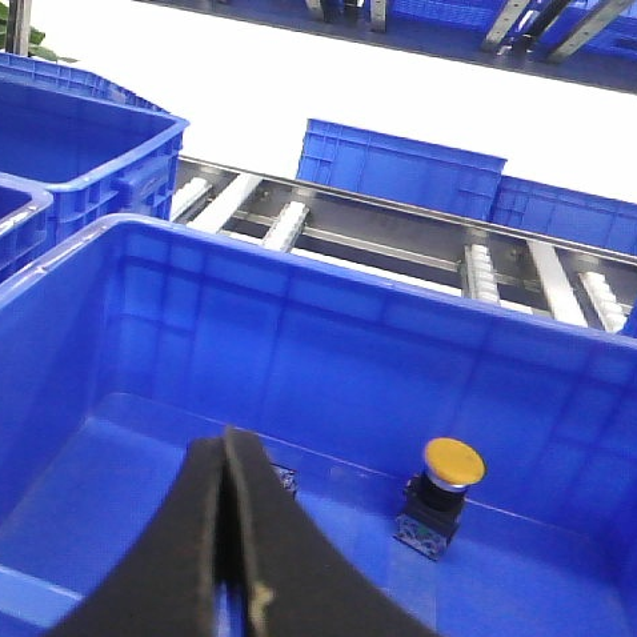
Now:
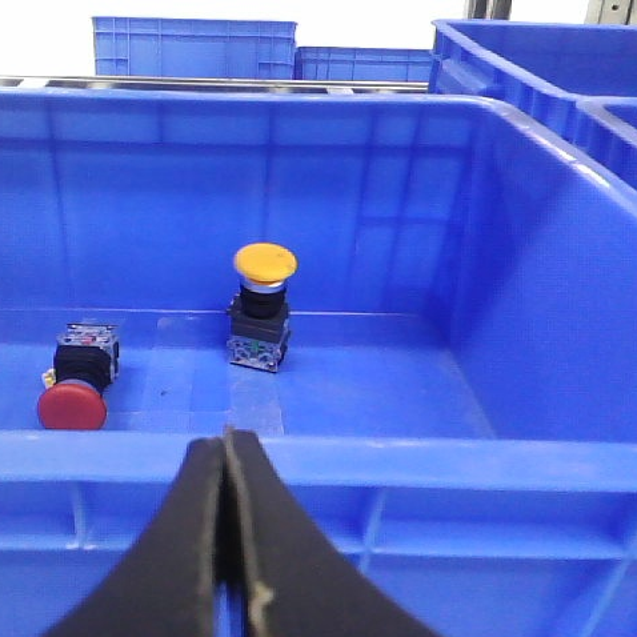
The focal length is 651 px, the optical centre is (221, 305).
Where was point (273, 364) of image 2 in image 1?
[436, 552]
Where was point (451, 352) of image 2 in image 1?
[617, 592]
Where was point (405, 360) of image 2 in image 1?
[568, 586]
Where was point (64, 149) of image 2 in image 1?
[293, 308]
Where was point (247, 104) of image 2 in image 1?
[470, 312]
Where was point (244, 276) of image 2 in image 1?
[430, 468]
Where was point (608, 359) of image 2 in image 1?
out of view
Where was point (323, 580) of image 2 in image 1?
on the gripper
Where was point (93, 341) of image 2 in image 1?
hidden
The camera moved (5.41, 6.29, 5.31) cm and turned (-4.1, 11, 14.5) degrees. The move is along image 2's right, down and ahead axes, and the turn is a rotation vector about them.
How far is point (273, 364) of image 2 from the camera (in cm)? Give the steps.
Same point in image 1: (436, 552)
Lens distortion: small
With the camera's turn undone = (436, 552) rotated by (4.1, -11, -14.5) degrees = (347, 448)
Parallax in y = 448 − 364 = 84 px
Pixels from centre = 448 − 305 = 143 px
Depth = (focal length × move down − pixels from centre × move ahead) / parallax = (651 × 6.29 − 143 × 5.31) / 84 = (4094.79 − 759.33) / 84 = 3335.46 / 84 = 39.7 cm
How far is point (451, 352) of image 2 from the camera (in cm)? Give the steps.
Same point in image 1: (617, 592)
Lens distortion: small
With the camera's turn undone = (617, 592) rotated by (4.1, -11, -14.5) degrees = (501, 434)
Parallax in y = 434 − 352 = 82 px
Pixels from centre = 434 − 305 = 129 px
Depth = (focal length × move down − pixels from centre × move ahead) / parallax = (651 × 6.29 − 129 × 5.31) / 82 = (4094.79 − 684.99) / 82 = 3409.8 / 82 = 41.6 cm
